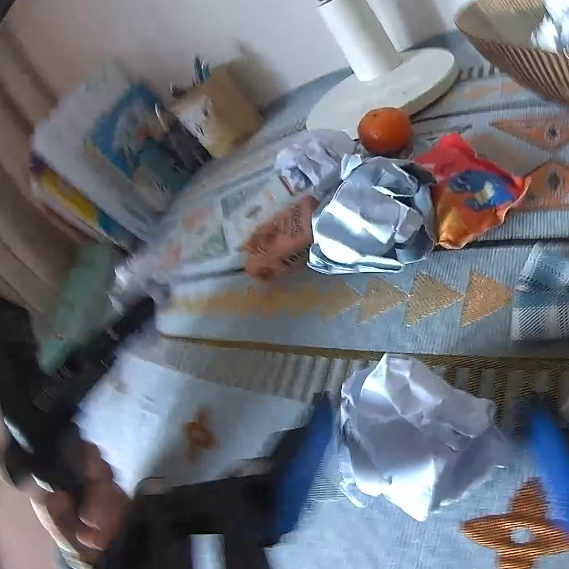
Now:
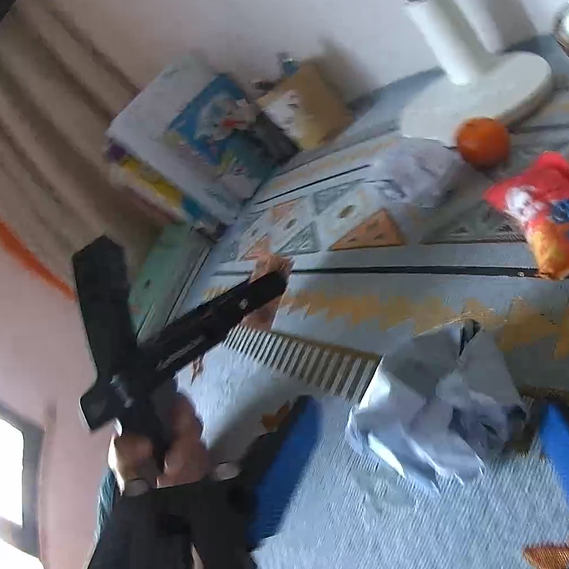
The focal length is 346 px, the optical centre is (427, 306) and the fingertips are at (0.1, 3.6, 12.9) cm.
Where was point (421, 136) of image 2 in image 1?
[328, 127]
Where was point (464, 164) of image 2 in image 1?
[367, 152]
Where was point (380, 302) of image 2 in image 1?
[289, 293]
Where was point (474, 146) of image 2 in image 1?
[377, 135]
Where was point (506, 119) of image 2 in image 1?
[410, 110]
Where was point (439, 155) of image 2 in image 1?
[343, 141]
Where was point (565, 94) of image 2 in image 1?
[468, 84]
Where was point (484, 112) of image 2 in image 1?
[389, 103]
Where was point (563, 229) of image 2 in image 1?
[462, 198]
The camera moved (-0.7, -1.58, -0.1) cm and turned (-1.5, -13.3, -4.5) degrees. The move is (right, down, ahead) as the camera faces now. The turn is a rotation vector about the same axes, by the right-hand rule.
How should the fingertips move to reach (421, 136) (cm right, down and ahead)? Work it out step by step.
Match in image 1: (328, 127)
Lens distortion: too large to triangulate
Depth: about 27.4 cm
Right of the camera: about -0.5 cm
Down from the camera: about -14.8 cm
Offset = (right, down, depth) - fingertips = (-0.5, -14.8, 27.4) - (0.1, 3.6, 12.9) = (-0.6, -18.4, 14.5) cm
Would closing now pinch that exact spot? no
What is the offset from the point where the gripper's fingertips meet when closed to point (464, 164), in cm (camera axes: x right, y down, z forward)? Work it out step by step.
Match in image 1: (367, 152)
Lens distortion: too large to triangulate
Depth: about 22.5 cm
Right of the camera: about 2.6 cm
Down from the camera: about -9.9 cm
Offset = (right, down, depth) - fingertips = (2.6, -9.9, 22.5) - (0.1, 3.6, 12.9) = (2.5, -13.5, 9.6) cm
Would closing now pinch that exact spot? no
